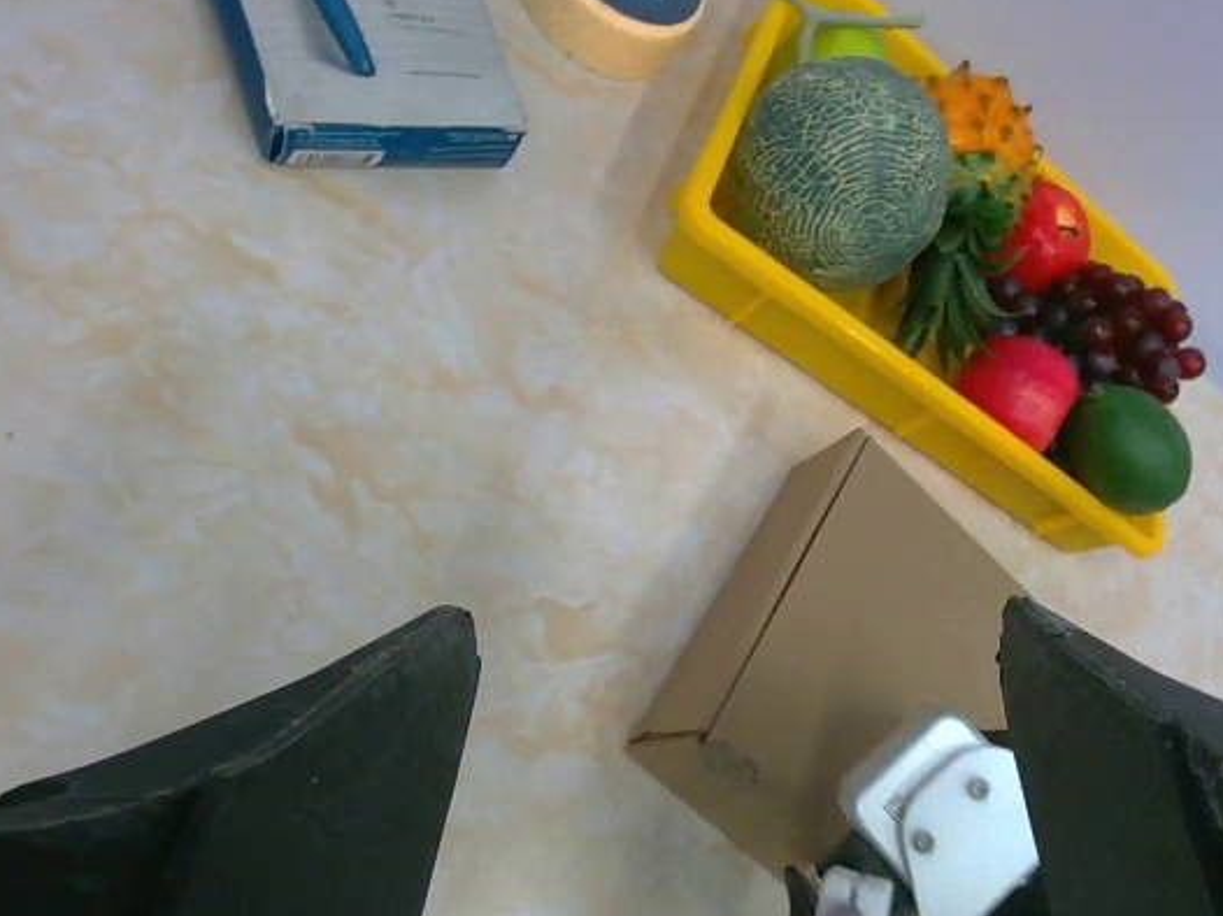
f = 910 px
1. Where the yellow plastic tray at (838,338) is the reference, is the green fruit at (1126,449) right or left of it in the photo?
right
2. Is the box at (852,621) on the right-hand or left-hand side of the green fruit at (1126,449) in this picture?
left
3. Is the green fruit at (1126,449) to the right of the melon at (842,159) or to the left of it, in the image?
right
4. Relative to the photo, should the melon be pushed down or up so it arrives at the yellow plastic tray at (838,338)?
down
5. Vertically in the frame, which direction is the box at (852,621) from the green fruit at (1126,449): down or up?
down
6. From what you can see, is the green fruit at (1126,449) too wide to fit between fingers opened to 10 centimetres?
no
